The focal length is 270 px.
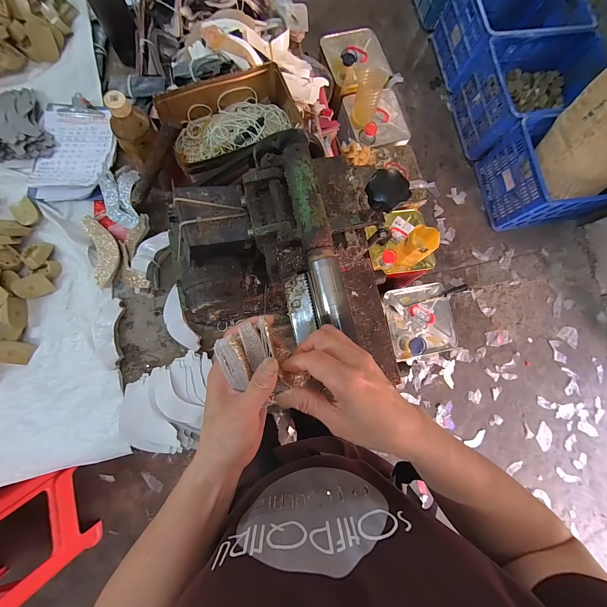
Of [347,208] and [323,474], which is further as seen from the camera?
[347,208]

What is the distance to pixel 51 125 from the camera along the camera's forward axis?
56.1 centimetres

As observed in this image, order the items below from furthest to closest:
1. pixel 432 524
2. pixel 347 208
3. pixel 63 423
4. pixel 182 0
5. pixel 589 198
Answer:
1. pixel 589 198
2. pixel 182 0
3. pixel 63 423
4. pixel 347 208
5. pixel 432 524

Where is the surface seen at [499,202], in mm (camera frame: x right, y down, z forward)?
(992, -511, 1364)

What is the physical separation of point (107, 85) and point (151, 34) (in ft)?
0.474

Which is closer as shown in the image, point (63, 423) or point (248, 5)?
point (63, 423)

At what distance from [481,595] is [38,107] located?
3.204ft

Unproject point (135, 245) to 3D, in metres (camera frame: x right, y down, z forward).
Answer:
(-0.323, -0.112, 0.519)

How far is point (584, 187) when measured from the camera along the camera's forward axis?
4.013 feet

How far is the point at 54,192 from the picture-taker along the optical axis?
53.7 cm

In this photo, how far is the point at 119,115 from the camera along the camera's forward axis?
1.341ft

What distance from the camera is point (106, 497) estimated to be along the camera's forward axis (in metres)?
1.060

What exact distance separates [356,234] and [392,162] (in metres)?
0.828

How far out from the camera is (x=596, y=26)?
1.244 metres

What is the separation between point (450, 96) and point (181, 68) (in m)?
1.586

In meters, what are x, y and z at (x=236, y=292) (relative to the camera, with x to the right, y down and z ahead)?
(-0.102, -0.017, 0.413)

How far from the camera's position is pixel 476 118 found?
1363mm

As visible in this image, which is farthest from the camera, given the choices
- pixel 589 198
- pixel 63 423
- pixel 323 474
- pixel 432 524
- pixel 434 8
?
pixel 434 8

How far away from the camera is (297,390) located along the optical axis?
0.743 feet

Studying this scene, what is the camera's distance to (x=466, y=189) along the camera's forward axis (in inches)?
56.29

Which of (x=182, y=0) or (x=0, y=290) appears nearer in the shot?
(x=0, y=290)

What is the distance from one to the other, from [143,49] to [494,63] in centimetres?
143.7

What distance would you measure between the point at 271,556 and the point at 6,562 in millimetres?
1632
